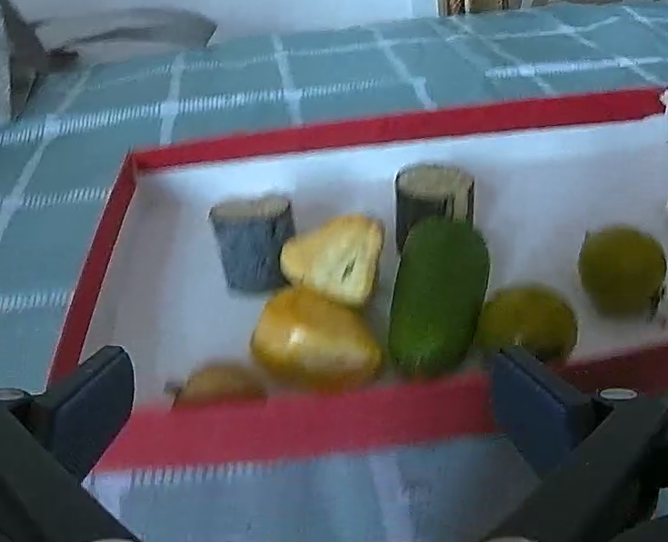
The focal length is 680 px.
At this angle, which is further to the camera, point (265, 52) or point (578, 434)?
point (265, 52)

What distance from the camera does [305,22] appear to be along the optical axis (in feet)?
2.525

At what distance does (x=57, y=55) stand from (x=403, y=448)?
525 millimetres

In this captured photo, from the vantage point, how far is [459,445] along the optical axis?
21.5 centimetres

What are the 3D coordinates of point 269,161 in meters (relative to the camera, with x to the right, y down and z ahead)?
(-0.033, -0.057, 0.349)

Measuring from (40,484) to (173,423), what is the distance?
0.121 meters

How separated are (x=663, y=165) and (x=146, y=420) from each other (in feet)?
0.976

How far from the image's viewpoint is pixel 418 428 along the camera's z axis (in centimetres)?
20.5

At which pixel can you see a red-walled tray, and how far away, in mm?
[412, 126], 350 mm

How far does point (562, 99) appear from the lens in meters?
0.351

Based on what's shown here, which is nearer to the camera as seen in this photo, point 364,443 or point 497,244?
point 364,443

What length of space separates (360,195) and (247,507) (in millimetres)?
185

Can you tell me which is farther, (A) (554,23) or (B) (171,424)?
(A) (554,23)

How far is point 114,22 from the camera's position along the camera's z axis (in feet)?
1.846

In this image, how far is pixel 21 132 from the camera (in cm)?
45.9

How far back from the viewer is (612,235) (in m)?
0.249

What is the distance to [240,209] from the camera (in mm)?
281

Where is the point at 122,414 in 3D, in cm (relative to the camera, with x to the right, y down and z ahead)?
(-4.2, 2.9, 12.9)
